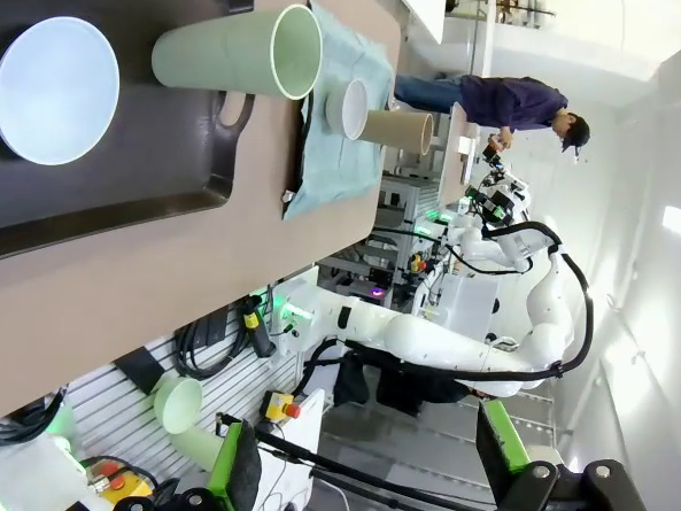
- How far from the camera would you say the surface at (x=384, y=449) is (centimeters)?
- 342.0 cm.
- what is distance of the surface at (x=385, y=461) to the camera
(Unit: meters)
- 3.306 m.
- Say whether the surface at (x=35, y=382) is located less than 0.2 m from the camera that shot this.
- Nope.
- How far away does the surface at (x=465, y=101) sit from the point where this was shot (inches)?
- 91.9 in.
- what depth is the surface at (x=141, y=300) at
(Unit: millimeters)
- 480 mm.
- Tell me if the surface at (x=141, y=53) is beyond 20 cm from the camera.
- Yep.
